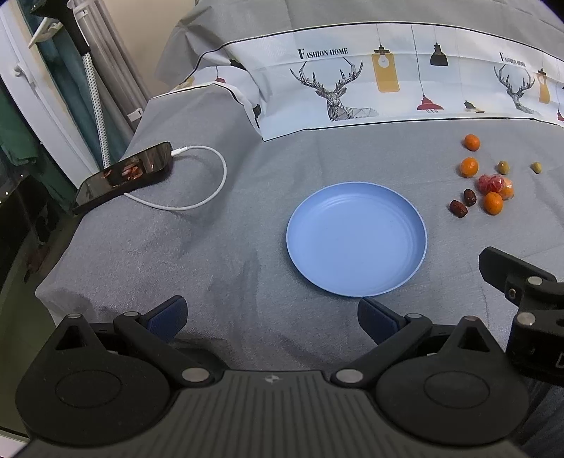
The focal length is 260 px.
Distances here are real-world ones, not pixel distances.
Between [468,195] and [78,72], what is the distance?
1014mm

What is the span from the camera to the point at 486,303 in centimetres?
25.5

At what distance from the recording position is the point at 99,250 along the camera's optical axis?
24.6 centimetres

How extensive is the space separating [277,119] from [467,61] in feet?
1.911

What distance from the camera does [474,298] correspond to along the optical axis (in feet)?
0.868

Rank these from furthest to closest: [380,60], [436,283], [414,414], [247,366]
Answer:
[380,60] > [436,283] > [247,366] > [414,414]

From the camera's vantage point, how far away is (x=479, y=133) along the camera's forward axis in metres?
0.440

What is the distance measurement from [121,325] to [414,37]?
2.572 ft

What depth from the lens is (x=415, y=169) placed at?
0.427m

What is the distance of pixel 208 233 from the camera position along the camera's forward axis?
340 millimetres

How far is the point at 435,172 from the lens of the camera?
41.0cm

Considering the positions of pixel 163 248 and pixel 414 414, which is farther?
pixel 163 248

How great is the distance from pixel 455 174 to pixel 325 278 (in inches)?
12.83

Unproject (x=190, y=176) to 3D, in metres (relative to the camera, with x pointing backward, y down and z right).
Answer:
(-0.323, -0.076, -0.109)

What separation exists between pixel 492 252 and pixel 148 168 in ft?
1.143

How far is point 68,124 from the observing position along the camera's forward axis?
67.2cm

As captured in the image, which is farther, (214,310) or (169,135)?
(169,135)

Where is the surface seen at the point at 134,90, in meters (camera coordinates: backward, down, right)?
(-0.773, -0.545, -0.526)

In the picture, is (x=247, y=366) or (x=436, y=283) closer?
(x=247, y=366)

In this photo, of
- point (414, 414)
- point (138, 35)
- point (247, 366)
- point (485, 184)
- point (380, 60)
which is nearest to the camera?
point (414, 414)

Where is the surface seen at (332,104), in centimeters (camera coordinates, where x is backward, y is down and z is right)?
(-59.5, -33.1, 14.8)

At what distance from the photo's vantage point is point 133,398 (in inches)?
1.78

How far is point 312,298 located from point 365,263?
0.087 metres
